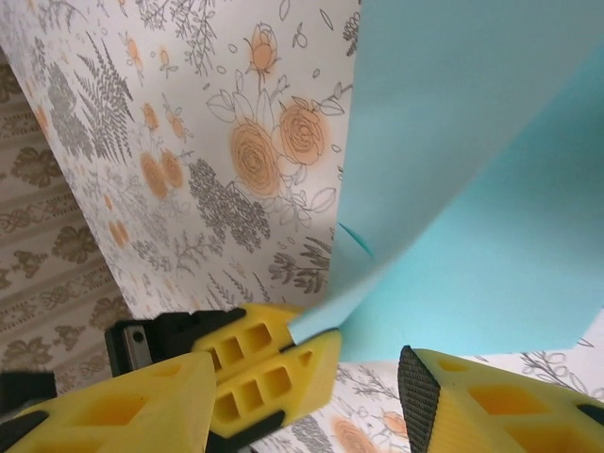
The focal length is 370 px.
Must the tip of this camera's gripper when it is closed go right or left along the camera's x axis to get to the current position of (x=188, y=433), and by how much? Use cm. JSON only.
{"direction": "left", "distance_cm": 2.4}

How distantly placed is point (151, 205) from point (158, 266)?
9.1 centimetres

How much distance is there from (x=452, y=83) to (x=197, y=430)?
0.371 ft

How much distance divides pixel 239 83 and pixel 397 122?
0.290 ft

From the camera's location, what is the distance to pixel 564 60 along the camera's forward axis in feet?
0.29

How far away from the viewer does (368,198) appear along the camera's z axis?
150 millimetres

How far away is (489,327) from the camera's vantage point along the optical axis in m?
0.13

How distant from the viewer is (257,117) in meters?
0.18

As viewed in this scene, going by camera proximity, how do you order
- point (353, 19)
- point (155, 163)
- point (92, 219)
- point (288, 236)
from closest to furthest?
point (353, 19) < point (288, 236) < point (155, 163) < point (92, 219)

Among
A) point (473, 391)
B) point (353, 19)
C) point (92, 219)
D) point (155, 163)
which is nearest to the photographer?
point (473, 391)

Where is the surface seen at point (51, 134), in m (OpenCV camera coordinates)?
(-0.356, -0.129, 0.512)

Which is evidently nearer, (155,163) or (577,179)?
(577,179)

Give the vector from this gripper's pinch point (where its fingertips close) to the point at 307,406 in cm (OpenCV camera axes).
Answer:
(0.0, 3.7, 5.5)

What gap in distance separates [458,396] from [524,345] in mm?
77

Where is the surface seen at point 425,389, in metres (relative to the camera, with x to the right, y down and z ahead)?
(0.025, 0.034, 0.077)

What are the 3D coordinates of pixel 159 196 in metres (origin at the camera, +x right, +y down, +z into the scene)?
(-0.123, -0.025, 0.311)

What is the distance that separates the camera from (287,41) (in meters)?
0.15

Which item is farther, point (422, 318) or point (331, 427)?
point (331, 427)

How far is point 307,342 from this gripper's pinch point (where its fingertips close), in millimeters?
59

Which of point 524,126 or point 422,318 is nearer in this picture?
point 524,126

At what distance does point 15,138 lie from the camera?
57.4 cm

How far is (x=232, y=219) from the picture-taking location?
23.7 cm

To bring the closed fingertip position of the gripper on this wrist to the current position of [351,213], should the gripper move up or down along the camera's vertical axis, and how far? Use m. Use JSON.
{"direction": "up", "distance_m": 0.041}

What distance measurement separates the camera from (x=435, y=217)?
129 millimetres

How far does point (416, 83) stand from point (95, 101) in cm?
31.8

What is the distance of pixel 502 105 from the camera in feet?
0.33

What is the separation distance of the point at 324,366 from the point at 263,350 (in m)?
0.03
